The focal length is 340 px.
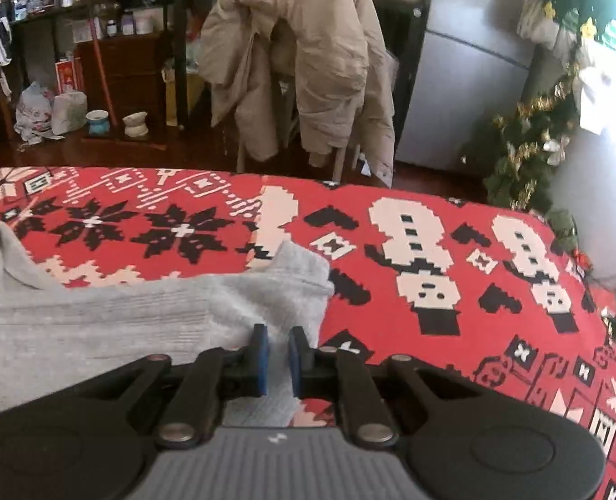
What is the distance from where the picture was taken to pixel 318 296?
0.623 ft

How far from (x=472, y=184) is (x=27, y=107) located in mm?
2381

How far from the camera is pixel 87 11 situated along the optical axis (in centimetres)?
105.7

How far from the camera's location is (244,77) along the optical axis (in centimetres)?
85.4

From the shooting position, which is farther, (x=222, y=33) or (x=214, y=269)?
(x=222, y=33)

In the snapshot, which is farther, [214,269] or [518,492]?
[214,269]

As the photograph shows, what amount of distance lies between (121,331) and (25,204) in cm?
22.4

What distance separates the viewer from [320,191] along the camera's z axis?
0.975 feet

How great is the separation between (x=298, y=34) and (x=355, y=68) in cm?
16.4

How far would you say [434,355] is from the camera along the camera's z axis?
0.186 m

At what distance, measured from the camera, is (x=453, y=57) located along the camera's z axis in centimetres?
107.8

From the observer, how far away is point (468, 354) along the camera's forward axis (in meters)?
0.188

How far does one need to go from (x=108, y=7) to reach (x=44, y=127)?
0.777 metres

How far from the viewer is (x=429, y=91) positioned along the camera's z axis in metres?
1.186

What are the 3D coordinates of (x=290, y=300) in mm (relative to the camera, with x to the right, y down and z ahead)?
(-9, 26, 175)

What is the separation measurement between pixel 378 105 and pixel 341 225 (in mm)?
709

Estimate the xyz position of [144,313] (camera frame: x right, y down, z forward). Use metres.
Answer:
(-0.077, 0.030, 0.145)

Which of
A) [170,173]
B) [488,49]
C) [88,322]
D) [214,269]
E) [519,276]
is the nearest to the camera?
[88,322]

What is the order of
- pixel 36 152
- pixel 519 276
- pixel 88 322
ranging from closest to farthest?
pixel 88 322 → pixel 519 276 → pixel 36 152

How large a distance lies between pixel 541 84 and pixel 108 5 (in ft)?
6.362

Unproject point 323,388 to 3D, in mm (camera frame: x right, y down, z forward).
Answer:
(5, 39, 89)

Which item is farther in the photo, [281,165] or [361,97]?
[281,165]

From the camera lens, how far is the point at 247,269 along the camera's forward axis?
21.9 cm
